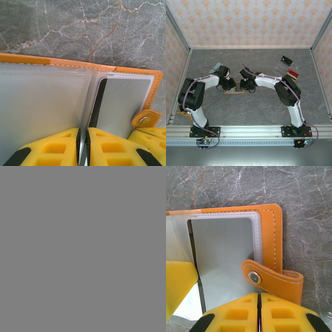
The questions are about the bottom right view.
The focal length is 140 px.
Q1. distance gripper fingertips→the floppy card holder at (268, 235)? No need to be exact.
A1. Around 0.04 meters.

